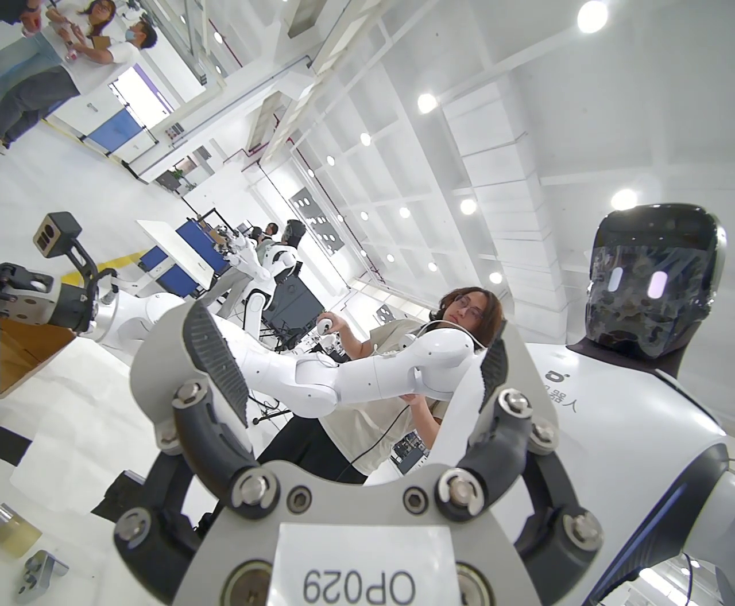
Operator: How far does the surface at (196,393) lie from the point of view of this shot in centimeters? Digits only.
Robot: 8
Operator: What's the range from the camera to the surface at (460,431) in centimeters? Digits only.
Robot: 36
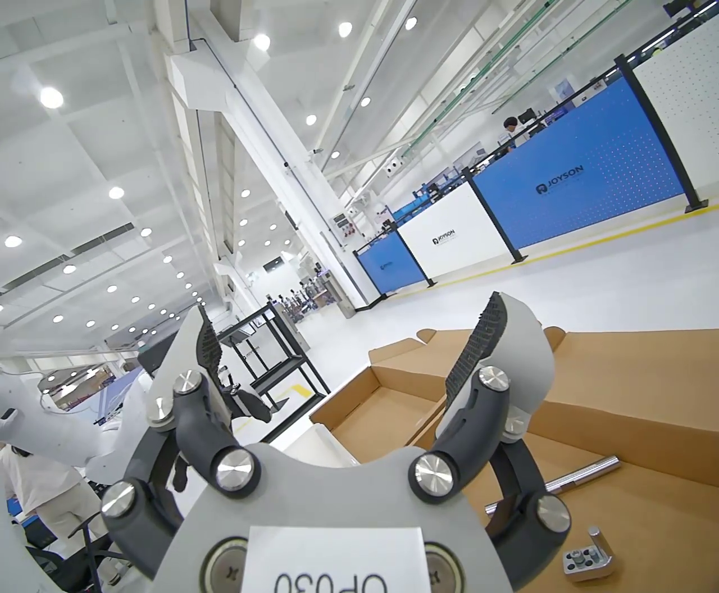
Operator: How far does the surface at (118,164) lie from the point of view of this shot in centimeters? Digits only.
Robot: 332
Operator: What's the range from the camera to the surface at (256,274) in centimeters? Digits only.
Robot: 528
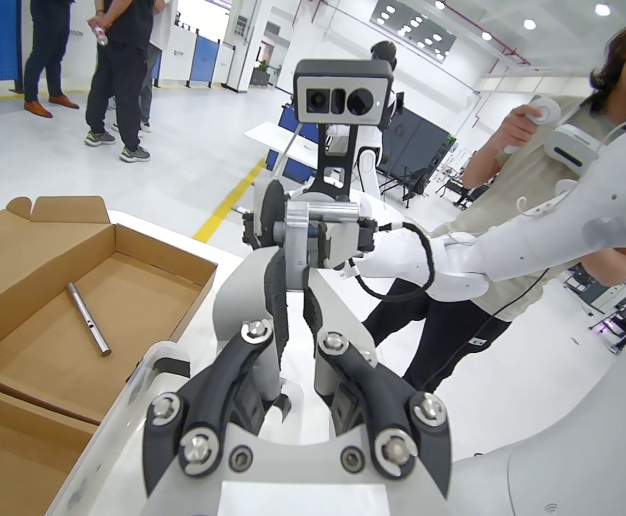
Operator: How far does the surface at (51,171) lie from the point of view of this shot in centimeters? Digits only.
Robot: 158
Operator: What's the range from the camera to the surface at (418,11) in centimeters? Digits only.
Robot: 541
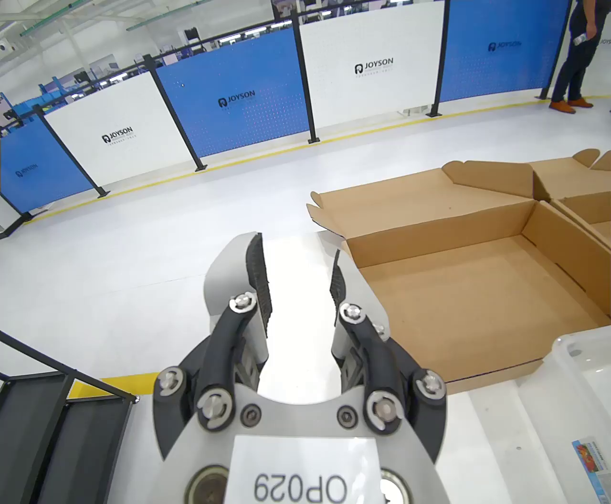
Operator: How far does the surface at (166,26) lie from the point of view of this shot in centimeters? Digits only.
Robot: 285
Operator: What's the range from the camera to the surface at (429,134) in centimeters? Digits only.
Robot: 211
